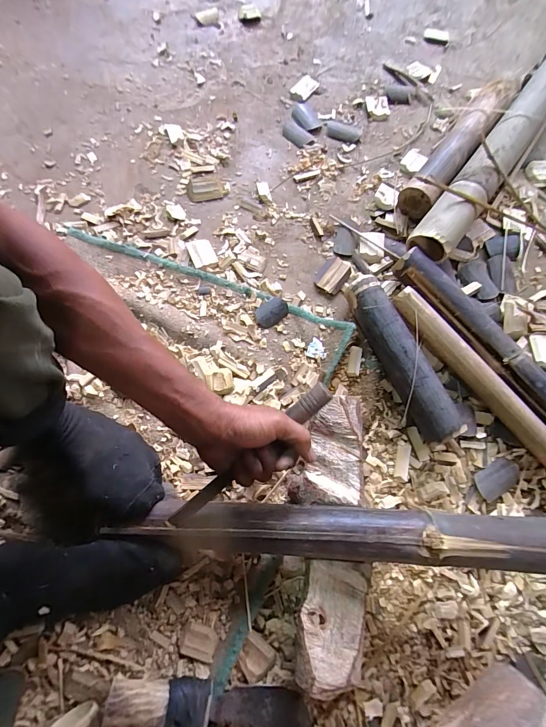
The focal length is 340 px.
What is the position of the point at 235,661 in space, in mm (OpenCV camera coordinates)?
(-43, 349, 398)

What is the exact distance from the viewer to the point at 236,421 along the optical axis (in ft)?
1.155

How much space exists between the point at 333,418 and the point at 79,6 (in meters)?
1.042

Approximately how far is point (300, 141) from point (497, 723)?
31.98 inches

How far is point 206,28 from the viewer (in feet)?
2.459

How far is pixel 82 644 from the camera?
16.13 inches

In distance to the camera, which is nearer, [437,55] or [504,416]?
[504,416]

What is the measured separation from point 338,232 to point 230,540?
1.677 feet

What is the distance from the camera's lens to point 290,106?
0.693m

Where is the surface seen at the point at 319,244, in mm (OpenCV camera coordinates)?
(82, -211, 601)

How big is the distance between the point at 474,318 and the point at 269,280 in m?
0.318

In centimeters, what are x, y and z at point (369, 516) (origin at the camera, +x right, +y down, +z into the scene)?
(10.9, 17.2, 38.2)

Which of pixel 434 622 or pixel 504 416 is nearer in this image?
pixel 434 622

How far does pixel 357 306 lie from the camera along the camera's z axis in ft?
1.719

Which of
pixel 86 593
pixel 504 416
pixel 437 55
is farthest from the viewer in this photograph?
pixel 437 55

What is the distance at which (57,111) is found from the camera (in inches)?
25.89

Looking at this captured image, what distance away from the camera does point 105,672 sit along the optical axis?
0.404 m

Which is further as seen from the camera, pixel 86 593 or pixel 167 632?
pixel 167 632

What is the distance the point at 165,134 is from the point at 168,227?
0.216m

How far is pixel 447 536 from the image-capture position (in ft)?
1.160

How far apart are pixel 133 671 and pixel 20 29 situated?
117.8 cm

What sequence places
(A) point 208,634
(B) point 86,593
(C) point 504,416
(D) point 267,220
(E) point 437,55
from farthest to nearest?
(E) point 437,55 > (D) point 267,220 > (C) point 504,416 > (A) point 208,634 > (B) point 86,593

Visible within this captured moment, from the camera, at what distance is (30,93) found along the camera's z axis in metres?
0.667
